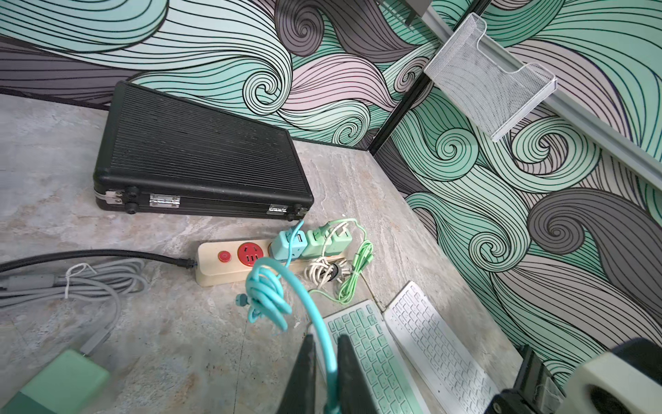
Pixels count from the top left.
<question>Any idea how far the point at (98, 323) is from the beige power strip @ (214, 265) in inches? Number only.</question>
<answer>4.5</answer>
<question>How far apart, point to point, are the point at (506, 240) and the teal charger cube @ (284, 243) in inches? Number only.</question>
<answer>25.6</answer>
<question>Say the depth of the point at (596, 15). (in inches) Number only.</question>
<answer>19.3</answer>
